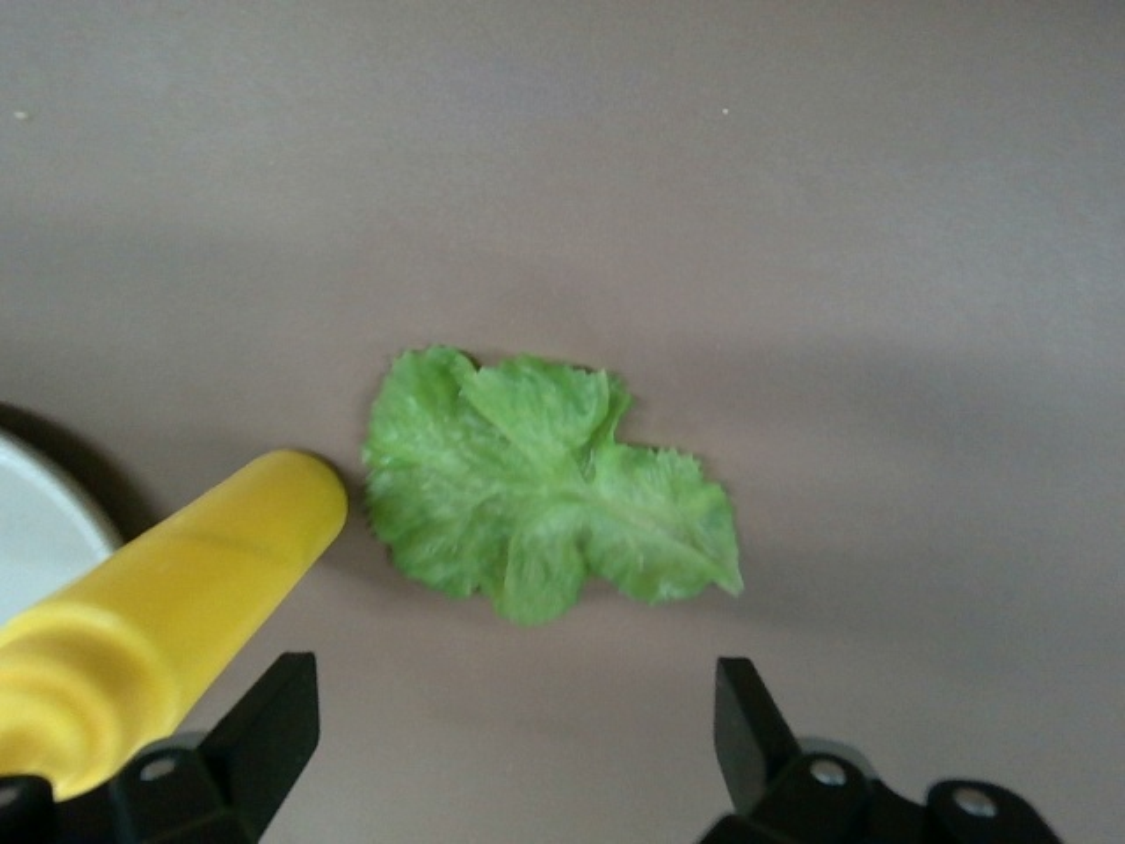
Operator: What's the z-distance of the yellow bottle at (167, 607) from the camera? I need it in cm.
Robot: 17.4 centimetres
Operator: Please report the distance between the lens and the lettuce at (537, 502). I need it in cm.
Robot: 27.7 centimetres
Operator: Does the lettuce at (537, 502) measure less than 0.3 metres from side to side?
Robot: Yes
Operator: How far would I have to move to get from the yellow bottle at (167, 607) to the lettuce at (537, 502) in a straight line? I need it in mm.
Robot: 138 millimetres
